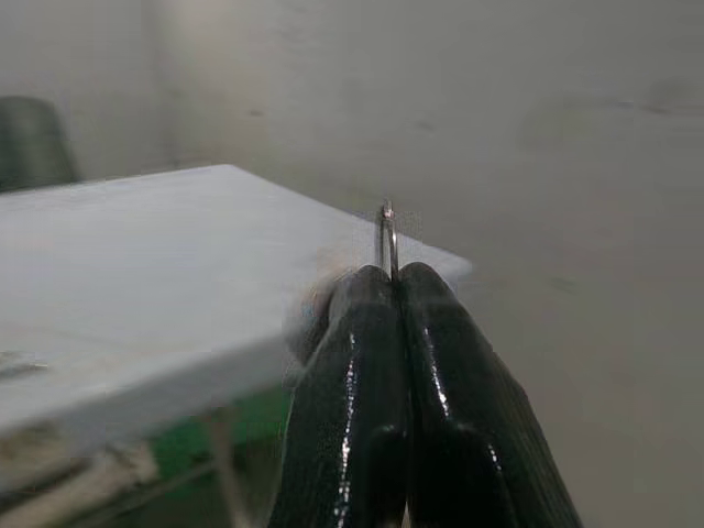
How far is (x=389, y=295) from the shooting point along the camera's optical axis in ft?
0.273

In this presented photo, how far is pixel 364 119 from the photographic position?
2.404 ft

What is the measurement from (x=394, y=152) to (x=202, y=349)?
0.500 m

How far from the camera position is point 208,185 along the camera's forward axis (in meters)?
0.794

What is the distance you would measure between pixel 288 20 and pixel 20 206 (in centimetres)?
59.2

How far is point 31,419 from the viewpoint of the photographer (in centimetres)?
25.1

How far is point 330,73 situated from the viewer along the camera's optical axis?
0.759 m

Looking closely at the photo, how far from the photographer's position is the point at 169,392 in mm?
278

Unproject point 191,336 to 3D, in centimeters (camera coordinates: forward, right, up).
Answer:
(32.7, -11.7, -5.6)

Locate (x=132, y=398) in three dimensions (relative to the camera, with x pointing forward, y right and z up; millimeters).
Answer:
(269, -133, -84)

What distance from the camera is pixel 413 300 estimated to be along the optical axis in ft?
0.260

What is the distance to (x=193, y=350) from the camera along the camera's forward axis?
0.308m

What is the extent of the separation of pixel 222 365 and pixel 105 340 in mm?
100

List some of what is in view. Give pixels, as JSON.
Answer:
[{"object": "thin metal ring", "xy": [386, 235]}]

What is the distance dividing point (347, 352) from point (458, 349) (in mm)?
16
